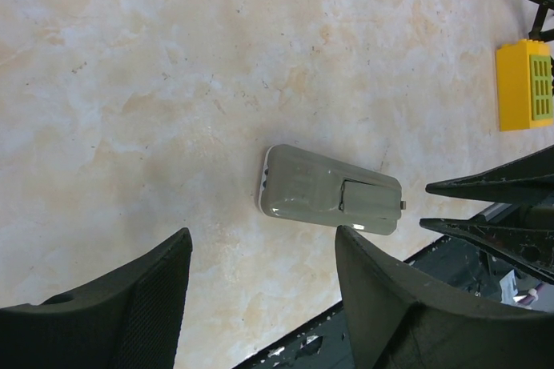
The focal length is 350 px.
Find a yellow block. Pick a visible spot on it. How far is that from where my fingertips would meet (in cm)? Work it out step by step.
Where the fingertips would meet: pixel (265, 234), depth ≈ 14.9 cm
Yellow block: pixel (513, 55), depth ≈ 39.3 cm
Ahead = object depth − fingertip depth = 39.3 − 14.9 = 24.4 cm
Right of the fingertips ≈ 28.5 cm
Down from the fingertips ≈ -17.4 cm
Distance = √(ahead² + right² + down²) = √(24.4² + 28.5² + (-17.4)²) = 41.4 cm
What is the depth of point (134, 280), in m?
0.087
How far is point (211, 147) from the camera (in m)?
0.218
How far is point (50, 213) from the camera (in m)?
0.172
